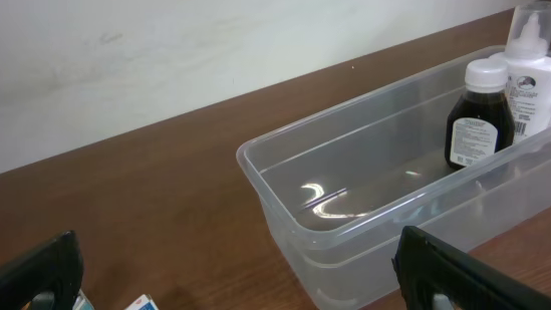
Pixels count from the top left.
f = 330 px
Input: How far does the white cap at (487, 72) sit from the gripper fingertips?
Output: 0.291 m
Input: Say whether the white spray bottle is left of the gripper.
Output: no
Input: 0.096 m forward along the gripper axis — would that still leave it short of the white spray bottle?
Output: yes
